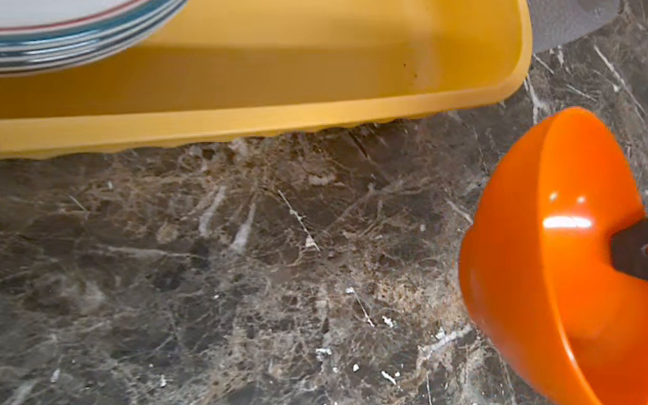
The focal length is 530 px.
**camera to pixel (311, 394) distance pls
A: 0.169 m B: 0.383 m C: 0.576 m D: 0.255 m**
D: 0.255 m

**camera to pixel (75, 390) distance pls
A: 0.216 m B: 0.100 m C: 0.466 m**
A: 0.216 m

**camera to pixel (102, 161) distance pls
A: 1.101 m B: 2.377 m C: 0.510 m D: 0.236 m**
D: 0.236 m

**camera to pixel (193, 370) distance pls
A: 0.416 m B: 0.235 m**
B: 0.235 m

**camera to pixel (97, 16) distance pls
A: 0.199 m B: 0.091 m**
A: 0.199 m

